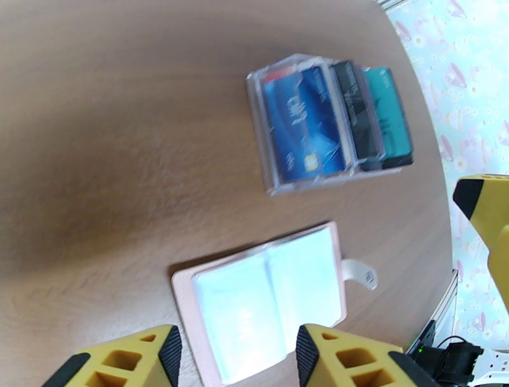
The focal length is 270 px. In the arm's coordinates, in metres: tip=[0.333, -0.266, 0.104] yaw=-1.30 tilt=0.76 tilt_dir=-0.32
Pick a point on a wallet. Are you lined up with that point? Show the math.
Wallet: pixel (245, 312)
Where the gripper would land if lowered vertically: (180, 288)
Error right in the picture ≈ 0.047 m
Error up in the picture ≈ -0.020 m
Picture right, in the arm's axes = (cos(yaw), sin(yaw)) = (cos(-1.30), sin(-1.30)) = (0.267, -0.964)
Picture up, in the arm's axes = (-sin(yaw), cos(yaw)) = (0.964, 0.267)
Move = error right × picture right + error up × picture up = 0.047 × (0.267, -0.964) + (-0.020) × (0.964, 0.267) = (-0.007, -0.051) m
New position = tip + move = (0.333, -0.266) + (-0.007, -0.051) = (0.326, -0.317) m
Distance to move = √((-0.007)² + (-0.051)²) = 0.051 m
Lined up (within 0.02 m)? 0.051 ≥ 0.02, so no
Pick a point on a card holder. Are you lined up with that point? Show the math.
Card holder: pixel (267, 305)
Where the gripper would land if lowered vertically: (180, 288)
Error right in the picture ≈ 0.066 m
Error up in the picture ≈ -0.018 m
Picture right, in the arm's axes = (cos(yaw), sin(yaw)) = (cos(-1.30), sin(-1.30)) = (0.267, -0.964)
Picture up, in the arm's axes = (-sin(yaw), cos(yaw)) = (0.964, 0.267)
Move = error right × picture right + error up × picture up = 0.066 × (0.267, -0.964) + (-0.018) × (0.964, 0.267) = (0.000, -0.068) m
New position = tip + move = (0.333, -0.266) + (0.000, -0.068) = (0.333, -0.334) m
Distance to move = √(0.000² + (-0.068)²) = 0.068 m
Lined up (within 0.02 m)? 0.068 ≥ 0.02, so no
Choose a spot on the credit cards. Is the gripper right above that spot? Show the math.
Credit cards: pixel (331, 124)
Where the gripper would land if lowered vertically: (180, 288)
Error right in the picture ≈ 0.091 m
Error up in the picture ≈ 0.116 m
Picture right, in the arm's axes = (cos(yaw), sin(yaw)) = (cos(-1.30), sin(-1.30)) = (0.267, -0.964)
Picture up, in the arm's axes = (-sin(yaw), cos(yaw)) = (0.964, 0.267)
Move = error right × picture right + error up × picture up = 0.091 × (0.267, -0.964) + 0.116 × (0.964, 0.267) = (0.136, -0.057) m
New position = tip + move = (0.333, -0.266) + (0.136, -0.057) = (0.469, -0.323) m
Distance to move = √(0.136² + (-0.057)²) = 0.147 m
Lined up (within 0.02 m)? 0.147 ≥ 0.02, so no
